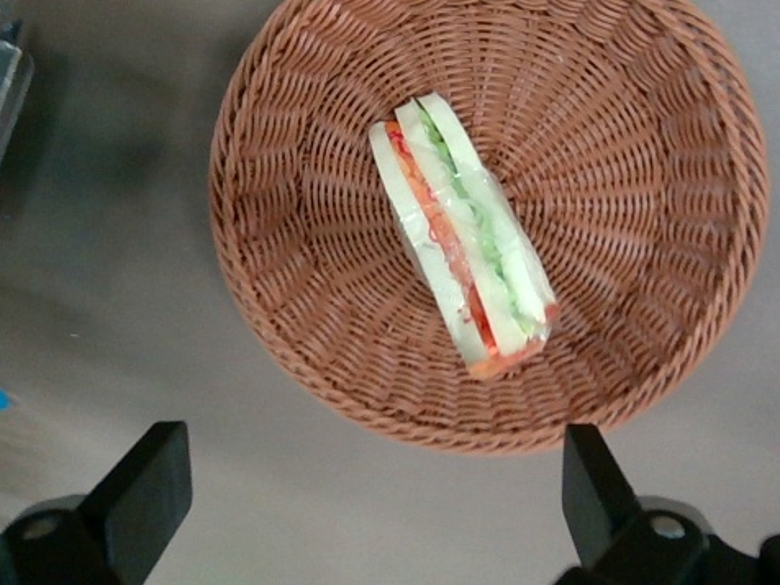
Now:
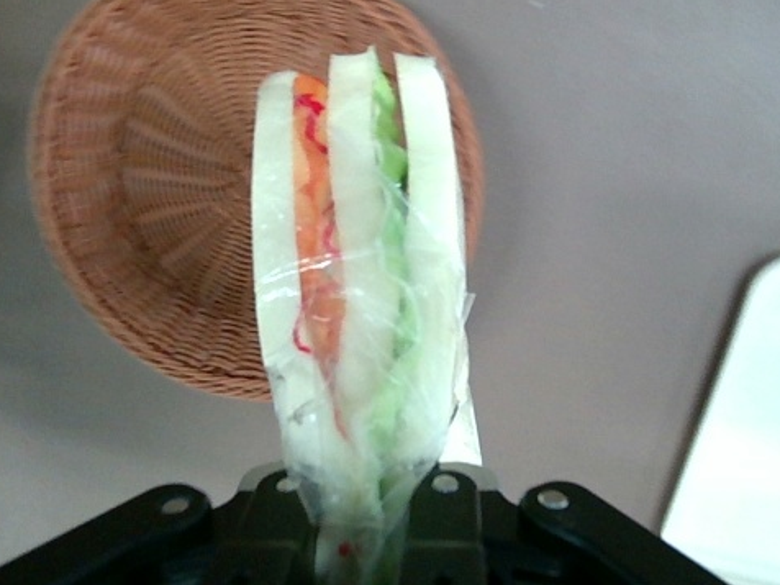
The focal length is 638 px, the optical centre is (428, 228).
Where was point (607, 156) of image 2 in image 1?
out of view
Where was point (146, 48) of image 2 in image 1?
[356, 34]
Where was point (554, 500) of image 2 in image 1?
on the gripper
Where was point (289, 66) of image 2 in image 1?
[529, 71]
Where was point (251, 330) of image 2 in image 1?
[432, 365]
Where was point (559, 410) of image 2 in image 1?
[757, 473]
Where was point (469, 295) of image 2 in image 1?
hidden
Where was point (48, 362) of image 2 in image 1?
[180, 375]
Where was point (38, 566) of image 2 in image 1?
on the gripper
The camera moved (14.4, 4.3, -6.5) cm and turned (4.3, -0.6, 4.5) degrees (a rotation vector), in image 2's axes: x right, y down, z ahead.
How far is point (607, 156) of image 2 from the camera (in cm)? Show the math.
Match in image 1: out of view, so can't triangulate
Depth by eye ≈ 43.3 cm
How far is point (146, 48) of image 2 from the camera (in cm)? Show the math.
Match in image 1: (356, 34)
Lens distortion: small
Without the rotation = (356, 34) rotated by (-4.3, 0.6, -4.5) degrees = (351, 91)
Parallax in x = 351 − 146 = 205 px
Pixels from centre = 351 − 428 = -77 px
Depth = (focal length × move right − pixels from centre × move ahead) ÷ parallax = (638 × 14.4 − (-77) × (-6.5)) ÷ 205 = (9187.2 − 500.5) ÷ 205 = 8686.7 ÷ 205 = 42.4 cm
